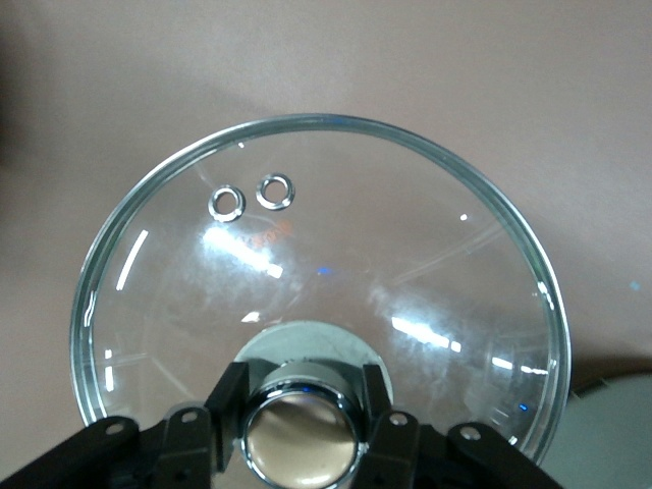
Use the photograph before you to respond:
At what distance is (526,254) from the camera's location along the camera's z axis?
176 millimetres

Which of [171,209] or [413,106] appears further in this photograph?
[413,106]

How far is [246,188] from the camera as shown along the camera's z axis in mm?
217

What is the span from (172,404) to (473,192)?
19.6 centimetres

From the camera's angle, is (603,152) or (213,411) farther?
(603,152)

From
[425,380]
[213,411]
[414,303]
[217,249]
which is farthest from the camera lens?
[414,303]

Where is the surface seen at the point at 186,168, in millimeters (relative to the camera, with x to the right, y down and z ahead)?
(-68, -38, 187)

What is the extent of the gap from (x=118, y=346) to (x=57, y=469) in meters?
0.118

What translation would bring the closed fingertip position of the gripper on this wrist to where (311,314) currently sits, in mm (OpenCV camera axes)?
(-2, -17, 111)

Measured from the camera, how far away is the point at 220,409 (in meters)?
0.124

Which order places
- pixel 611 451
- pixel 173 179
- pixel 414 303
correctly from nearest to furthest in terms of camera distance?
1. pixel 173 179
2. pixel 414 303
3. pixel 611 451

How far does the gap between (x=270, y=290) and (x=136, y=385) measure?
0.087m

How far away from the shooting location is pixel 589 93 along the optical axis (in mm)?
345

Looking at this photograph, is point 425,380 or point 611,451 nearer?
point 425,380

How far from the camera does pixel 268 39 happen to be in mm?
368

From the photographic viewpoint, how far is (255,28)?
36.7cm

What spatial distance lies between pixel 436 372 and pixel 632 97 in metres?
0.305

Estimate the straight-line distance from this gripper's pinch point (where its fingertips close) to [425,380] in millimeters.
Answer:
104

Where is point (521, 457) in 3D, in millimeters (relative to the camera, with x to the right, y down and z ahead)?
(48, 52, 98)

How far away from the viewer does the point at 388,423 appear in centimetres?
11.4

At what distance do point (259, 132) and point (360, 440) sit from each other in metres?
0.130

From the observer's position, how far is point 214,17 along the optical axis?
0.369 metres

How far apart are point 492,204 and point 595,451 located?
296 millimetres

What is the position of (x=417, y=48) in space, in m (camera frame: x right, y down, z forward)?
(0.079, -0.181, 0.354)

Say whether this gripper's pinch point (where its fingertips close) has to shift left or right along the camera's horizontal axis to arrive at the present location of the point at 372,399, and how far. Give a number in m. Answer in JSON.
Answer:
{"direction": "right", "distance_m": 0.025}

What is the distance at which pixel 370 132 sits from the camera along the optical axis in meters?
0.173

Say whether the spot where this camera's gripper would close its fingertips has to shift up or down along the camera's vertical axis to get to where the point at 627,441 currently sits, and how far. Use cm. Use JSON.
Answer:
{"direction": "down", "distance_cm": 9.7}
